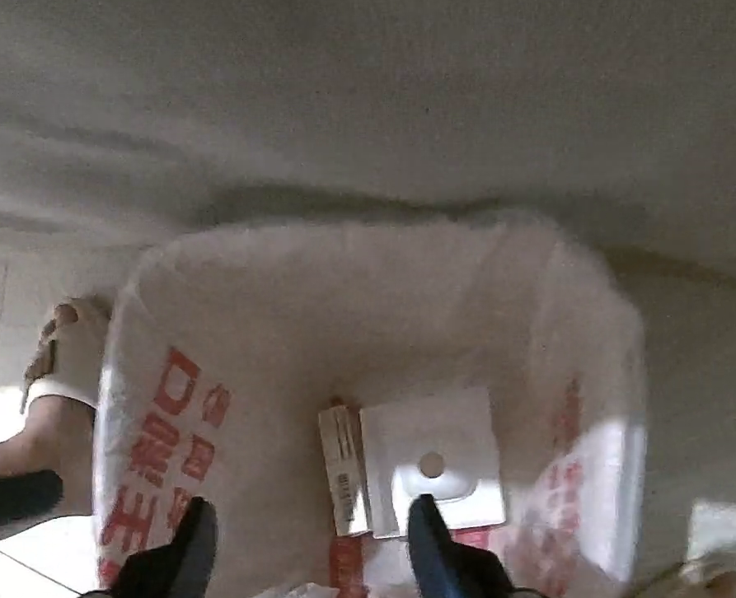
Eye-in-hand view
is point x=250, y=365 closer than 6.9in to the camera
no
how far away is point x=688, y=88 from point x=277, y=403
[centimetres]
32.8cm
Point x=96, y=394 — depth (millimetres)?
434mm
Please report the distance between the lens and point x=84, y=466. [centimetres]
40.0cm
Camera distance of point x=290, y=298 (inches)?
10.2in
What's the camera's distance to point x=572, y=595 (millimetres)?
156mm
